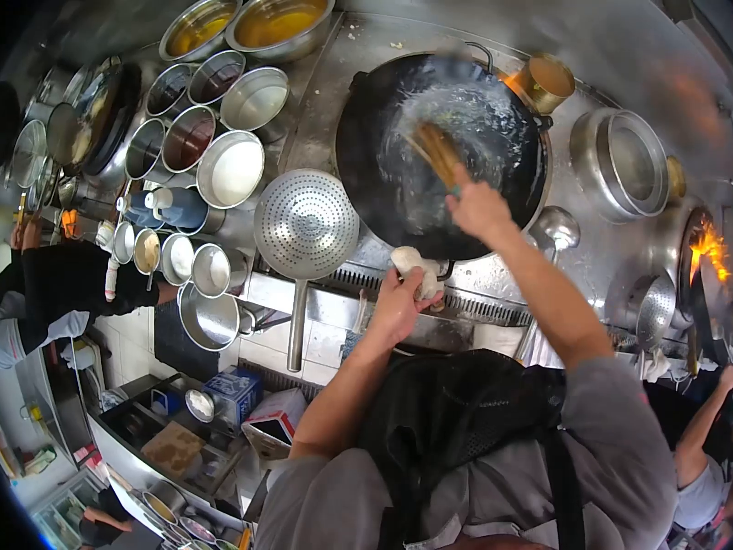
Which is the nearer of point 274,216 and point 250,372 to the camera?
point 274,216

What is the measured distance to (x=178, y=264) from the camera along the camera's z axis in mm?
611

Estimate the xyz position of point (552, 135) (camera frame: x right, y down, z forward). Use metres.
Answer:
(0.546, -0.419, 0.635)

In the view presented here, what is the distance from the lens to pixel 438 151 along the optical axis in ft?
1.722

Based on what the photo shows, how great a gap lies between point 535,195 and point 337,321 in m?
0.519

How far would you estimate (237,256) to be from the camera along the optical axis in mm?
642

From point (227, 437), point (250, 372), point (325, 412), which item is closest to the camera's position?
point (325, 412)

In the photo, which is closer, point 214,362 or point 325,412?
point 325,412

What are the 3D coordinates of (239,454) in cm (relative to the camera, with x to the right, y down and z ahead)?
(-61.9, 84.4, 104.6)

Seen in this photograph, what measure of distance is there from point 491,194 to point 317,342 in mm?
1207

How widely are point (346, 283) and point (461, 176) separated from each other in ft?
1.231

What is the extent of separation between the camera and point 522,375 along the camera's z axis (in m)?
0.273

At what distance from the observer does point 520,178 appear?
0.513 meters

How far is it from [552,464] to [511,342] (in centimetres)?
48.8

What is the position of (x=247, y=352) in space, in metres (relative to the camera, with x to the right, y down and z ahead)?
(-0.675, 0.437, 1.465)

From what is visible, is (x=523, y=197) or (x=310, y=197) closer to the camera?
(x=523, y=197)

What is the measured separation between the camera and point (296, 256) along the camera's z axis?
0.652 meters

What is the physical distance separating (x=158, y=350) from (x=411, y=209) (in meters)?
1.926

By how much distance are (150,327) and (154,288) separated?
2.252 feet

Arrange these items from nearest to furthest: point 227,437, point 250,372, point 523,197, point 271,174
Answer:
1. point 523,197
2. point 271,174
3. point 227,437
4. point 250,372

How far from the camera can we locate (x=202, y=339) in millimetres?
839

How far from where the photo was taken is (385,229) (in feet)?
1.693

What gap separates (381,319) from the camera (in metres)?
0.414
